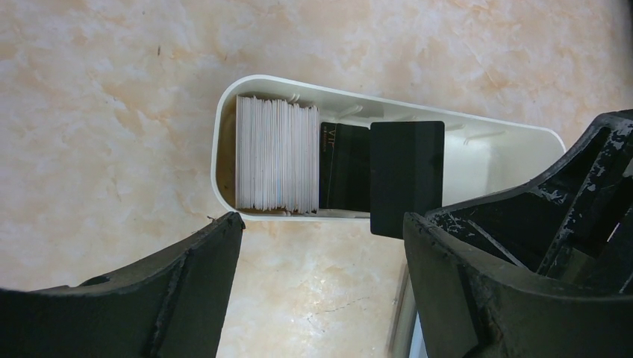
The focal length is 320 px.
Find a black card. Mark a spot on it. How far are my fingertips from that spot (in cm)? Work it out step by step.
Where the fingertips would meet: pixel (321, 221), depth ≈ 14.9 cm
Black card: pixel (407, 142), depth ≈ 21.2 cm
Forward = object depth − fingertip depth = 21.2 − 14.9 = 6.3 cm
Right of the fingertips ≈ 5.7 cm
Down from the fingertips ≈ -4.4 cm
Straight-line distance = √(forward² + right² + down²) = √(6.3² + 5.7² + (-4.4)²) = 9.6 cm
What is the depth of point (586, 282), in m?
0.121
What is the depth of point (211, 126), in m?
0.291
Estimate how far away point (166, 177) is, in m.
0.278
